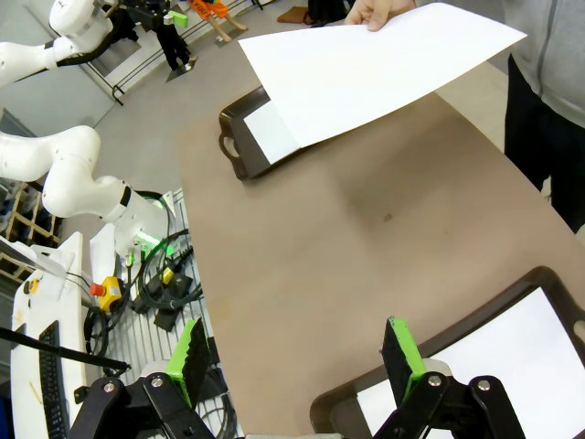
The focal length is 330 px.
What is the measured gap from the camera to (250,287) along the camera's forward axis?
0.564 metres

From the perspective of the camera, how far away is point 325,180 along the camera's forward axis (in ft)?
1.989

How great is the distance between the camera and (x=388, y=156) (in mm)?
575

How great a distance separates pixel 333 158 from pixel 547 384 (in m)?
0.533

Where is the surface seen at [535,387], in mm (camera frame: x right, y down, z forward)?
(313, 204, 311)

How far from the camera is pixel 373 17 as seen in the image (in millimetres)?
379

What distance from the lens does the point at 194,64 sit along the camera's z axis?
3199mm

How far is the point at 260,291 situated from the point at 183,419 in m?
0.481

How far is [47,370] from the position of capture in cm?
78.4

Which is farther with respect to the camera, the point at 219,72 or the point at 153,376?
the point at 219,72

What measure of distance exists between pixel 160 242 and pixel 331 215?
54.3 centimetres

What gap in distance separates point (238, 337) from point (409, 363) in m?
0.468

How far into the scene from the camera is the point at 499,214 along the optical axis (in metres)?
0.444

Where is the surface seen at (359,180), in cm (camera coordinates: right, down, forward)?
(11.5, -8.8, 57.6)

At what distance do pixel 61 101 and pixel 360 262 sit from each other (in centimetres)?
450.8

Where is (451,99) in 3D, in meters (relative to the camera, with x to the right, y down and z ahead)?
(0.911, -0.762, 1.673)

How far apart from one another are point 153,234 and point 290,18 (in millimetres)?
2776

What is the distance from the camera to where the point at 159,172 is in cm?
239.8

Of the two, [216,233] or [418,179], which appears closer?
[418,179]

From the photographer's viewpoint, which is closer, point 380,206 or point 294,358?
point 294,358

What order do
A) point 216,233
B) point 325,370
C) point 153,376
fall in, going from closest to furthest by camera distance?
point 153,376
point 325,370
point 216,233

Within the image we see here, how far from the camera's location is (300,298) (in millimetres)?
518

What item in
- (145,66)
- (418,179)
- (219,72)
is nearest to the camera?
(418,179)
